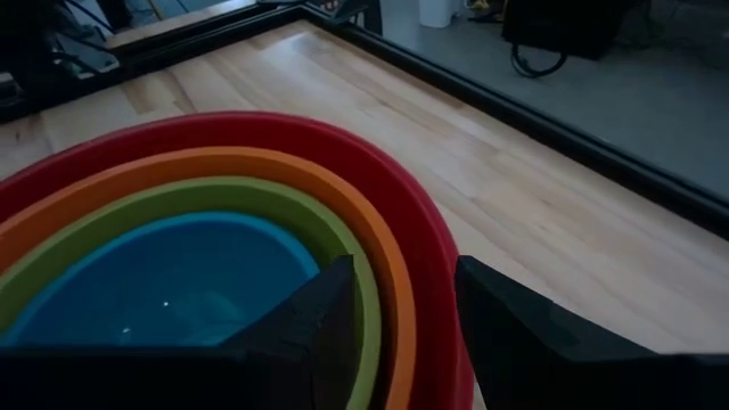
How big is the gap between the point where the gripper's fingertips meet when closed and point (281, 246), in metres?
0.098

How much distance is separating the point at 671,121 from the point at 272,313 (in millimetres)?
2295

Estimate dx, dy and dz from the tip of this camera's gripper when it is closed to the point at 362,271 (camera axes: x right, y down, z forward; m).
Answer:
(-0.012, 0.011, 0.060)

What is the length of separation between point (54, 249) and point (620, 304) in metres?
0.328

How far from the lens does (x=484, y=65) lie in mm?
2192

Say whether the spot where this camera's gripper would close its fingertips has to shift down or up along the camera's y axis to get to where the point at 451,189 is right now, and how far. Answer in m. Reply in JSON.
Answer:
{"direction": "up", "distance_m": 0.034}

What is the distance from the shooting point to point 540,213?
0.985ft

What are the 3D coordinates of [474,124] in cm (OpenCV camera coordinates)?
(11.2, -8.6, 38.7)

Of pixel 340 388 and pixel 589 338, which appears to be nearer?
pixel 589 338

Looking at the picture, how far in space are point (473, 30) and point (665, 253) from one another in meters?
2.609

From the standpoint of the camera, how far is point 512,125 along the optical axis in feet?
1.246

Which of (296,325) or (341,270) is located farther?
(341,270)

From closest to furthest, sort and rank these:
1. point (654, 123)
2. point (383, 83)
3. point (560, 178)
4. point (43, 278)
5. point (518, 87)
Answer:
point (43, 278) → point (560, 178) → point (383, 83) → point (654, 123) → point (518, 87)

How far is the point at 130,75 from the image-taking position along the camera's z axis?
1.632ft

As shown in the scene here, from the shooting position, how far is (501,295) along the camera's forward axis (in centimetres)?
7.8

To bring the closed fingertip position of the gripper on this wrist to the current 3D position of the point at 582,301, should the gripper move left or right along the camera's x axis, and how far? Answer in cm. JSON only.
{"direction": "right", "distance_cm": 13.4}

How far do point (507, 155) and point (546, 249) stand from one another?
0.110m

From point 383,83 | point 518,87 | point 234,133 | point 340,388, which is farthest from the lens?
point 518,87

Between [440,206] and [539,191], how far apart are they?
8.7 cm

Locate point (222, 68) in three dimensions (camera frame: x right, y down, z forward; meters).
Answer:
(-0.196, -0.188, 0.504)

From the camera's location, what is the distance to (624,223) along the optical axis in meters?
0.290

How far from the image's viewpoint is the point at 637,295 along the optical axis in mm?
248

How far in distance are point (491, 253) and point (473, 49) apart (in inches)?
93.13

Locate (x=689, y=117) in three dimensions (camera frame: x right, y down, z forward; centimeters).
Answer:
(156.2, -43.1, 178.2)

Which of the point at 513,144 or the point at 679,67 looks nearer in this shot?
the point at 513,144

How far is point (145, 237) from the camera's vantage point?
192 millimetres

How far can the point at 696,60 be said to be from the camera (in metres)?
2.123
